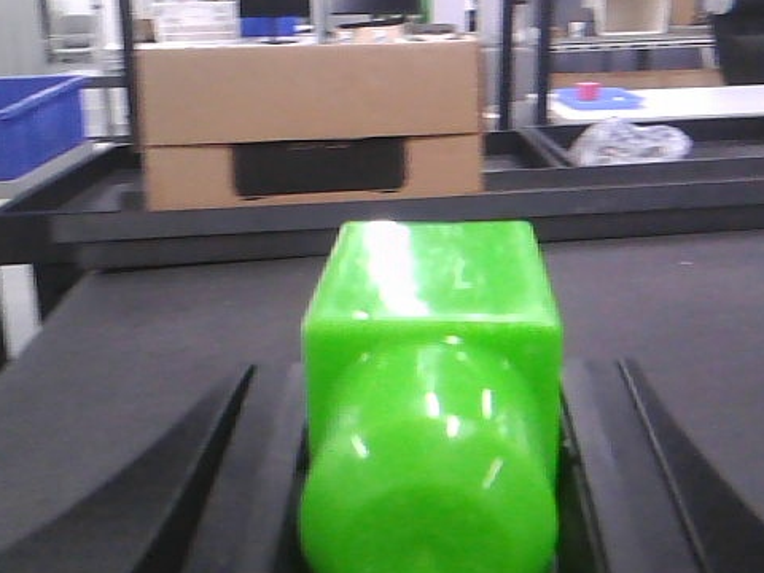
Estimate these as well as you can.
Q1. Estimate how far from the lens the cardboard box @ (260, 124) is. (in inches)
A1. 41.2 inches

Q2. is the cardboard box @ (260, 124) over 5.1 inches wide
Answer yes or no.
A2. yes

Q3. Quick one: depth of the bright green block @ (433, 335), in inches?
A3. 3.8 inches

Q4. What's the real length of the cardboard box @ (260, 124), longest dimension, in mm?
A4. 444 millimeters

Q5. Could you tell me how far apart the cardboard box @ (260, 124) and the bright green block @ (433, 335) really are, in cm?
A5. 97.9 centimeters

